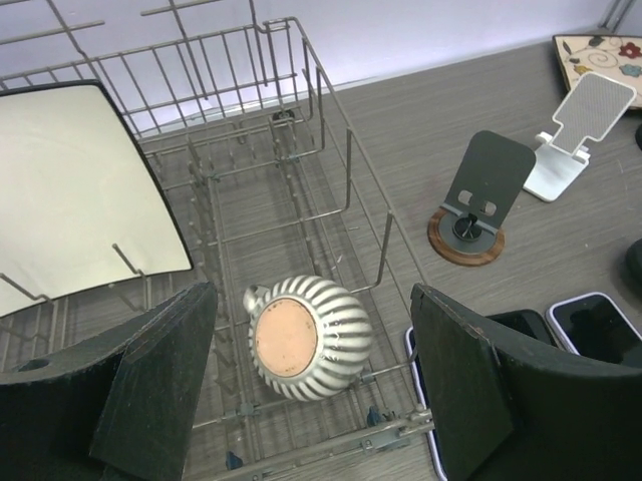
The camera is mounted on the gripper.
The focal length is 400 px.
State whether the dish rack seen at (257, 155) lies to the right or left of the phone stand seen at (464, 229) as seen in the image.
left
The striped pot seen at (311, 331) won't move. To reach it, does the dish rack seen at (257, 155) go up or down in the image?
down
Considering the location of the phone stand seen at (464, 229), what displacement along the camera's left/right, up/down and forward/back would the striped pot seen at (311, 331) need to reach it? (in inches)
right by 7.2 in, then up by 3.2 in, then forward by 7.4 in
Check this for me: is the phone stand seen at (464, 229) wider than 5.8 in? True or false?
false
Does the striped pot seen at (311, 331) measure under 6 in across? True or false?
true
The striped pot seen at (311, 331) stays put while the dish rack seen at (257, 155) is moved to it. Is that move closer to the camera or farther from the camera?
closer
